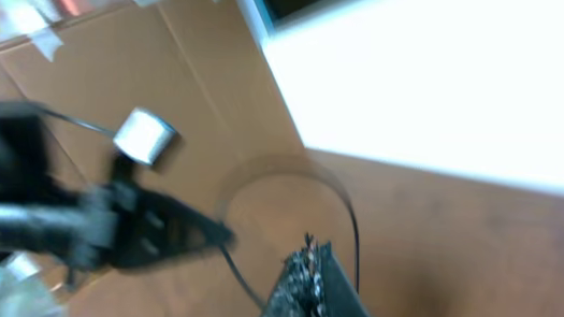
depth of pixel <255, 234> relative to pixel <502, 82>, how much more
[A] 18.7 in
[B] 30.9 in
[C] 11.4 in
[C] 11.4 in
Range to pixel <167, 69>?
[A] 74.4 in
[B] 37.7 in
[B] 37.7 in
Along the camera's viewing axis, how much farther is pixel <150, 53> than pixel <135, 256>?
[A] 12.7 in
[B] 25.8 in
[B] 25.8 in
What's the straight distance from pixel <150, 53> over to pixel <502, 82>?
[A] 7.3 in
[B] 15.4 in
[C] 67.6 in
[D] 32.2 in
[D] 32.2 in
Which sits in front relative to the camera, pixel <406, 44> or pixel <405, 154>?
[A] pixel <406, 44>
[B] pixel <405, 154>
[A] pixel <406, 44>
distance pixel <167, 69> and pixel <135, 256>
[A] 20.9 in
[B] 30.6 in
[B] 30.6 in
